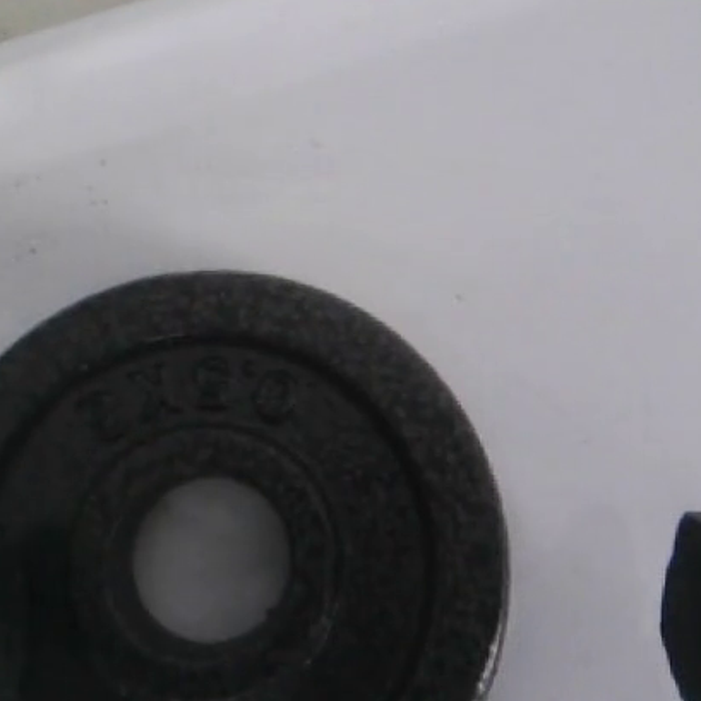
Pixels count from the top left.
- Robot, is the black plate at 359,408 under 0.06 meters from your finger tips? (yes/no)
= Yes.
